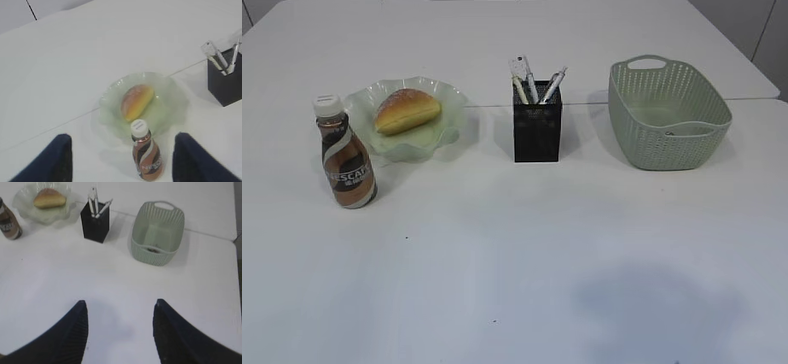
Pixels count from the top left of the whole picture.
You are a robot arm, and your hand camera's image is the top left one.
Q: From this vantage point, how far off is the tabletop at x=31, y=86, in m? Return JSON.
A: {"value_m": 0.941}
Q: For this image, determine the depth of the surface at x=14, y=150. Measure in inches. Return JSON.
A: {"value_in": 30.9}
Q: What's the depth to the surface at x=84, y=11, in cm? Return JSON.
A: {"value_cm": 117.5}
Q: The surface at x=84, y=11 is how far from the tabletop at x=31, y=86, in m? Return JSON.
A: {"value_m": 0.405}
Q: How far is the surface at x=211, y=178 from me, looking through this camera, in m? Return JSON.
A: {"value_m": 0.086}
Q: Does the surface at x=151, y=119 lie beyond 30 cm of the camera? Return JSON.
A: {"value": true}
